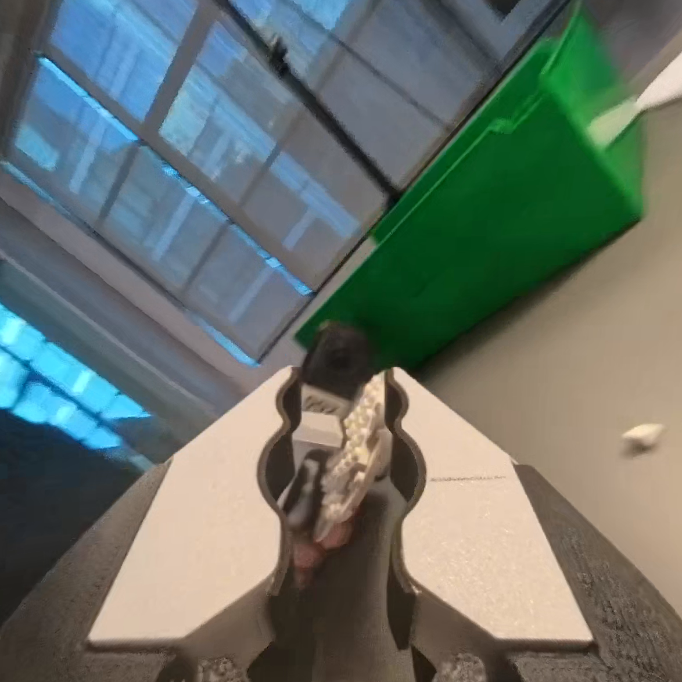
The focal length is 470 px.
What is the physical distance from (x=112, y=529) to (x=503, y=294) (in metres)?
0.32

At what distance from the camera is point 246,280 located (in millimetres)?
3221

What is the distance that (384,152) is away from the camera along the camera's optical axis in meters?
2.77

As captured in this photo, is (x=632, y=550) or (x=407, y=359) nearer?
(x=632, y=550)

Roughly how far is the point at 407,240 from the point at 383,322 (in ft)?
0.26

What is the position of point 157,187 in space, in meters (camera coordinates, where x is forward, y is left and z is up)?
(3.085, 1.130, 0.912)

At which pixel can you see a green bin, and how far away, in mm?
(511, 242), 323 mm

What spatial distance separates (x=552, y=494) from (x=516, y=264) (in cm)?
27.2

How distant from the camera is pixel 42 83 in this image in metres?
2.96

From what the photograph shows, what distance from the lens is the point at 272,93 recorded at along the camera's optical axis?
2.78 metres

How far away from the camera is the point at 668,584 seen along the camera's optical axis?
0.393ft

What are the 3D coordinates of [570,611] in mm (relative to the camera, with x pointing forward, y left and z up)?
(61, -33, -39)

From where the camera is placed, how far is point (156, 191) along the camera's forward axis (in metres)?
3.09

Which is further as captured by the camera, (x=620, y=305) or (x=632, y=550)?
(x=620, y=305)

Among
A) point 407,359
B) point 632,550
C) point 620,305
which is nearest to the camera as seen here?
point 632,550

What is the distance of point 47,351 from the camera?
3.57m

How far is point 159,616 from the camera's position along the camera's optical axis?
61 millimetres

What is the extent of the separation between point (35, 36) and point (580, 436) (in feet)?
11.78
